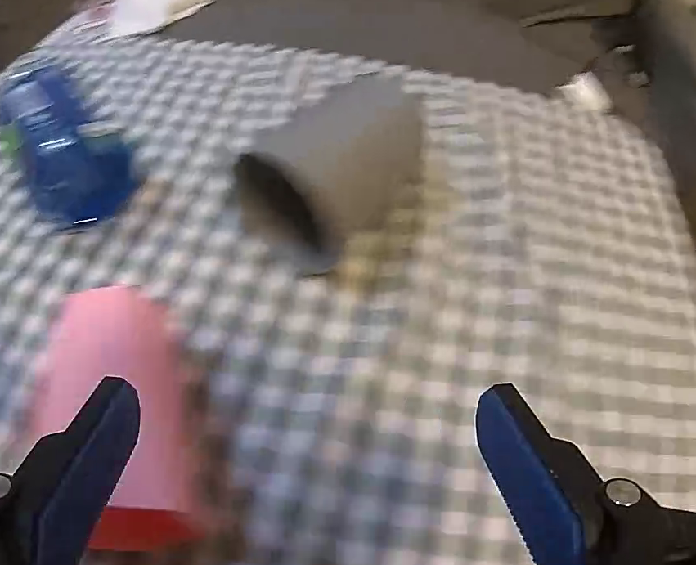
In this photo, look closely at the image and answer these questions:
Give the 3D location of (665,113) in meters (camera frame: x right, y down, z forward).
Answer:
(0.586, -0.295, 0.751)

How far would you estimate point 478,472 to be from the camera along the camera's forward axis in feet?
0.672

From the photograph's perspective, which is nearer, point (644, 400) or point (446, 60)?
point (644, 400)

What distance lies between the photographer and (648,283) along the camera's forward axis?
0.898ft

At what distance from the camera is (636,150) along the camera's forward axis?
353mm

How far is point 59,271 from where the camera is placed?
246mm

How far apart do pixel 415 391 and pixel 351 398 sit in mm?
31

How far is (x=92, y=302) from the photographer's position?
0.614ft

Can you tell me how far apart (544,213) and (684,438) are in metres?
0.161

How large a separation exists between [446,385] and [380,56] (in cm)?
69.1

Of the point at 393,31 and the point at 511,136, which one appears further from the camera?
the point at 393,31

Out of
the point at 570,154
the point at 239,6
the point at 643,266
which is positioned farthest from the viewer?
the point at 239,6

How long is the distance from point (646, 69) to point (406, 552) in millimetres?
1005

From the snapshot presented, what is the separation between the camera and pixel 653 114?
767 millimetres

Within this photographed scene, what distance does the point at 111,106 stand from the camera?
0.335 meters

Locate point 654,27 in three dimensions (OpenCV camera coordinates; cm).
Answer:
(62.6, -49.1, 77.6)

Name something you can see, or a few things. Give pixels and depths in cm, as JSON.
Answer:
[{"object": "grey cup", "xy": [334, 171], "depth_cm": 21.7}, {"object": "pink cup", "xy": [122, 338], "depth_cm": 17.8}]

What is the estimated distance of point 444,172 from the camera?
30.9 cm
